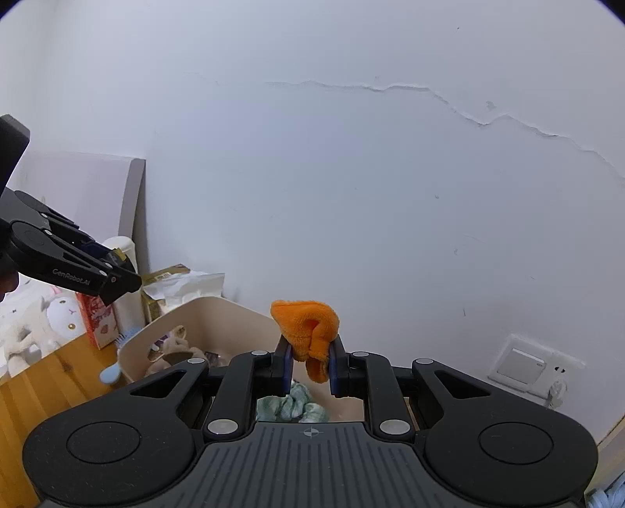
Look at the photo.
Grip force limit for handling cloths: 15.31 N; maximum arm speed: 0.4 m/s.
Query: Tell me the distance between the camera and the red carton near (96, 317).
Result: About 398 millimeters
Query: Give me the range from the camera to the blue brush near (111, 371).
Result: About 367 millimeters
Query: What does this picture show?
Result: A black gripper holds an orange cloth in front of a beige bin with other cloths in it, beside a cracked white wall, with a second black gripper device at the left.
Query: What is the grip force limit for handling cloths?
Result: The grip force limit is 15.31 N.
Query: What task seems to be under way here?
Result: The gripper seems to be moving an orange cloth into or out of a beige bin.
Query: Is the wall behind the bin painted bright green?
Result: No, the wall is white.
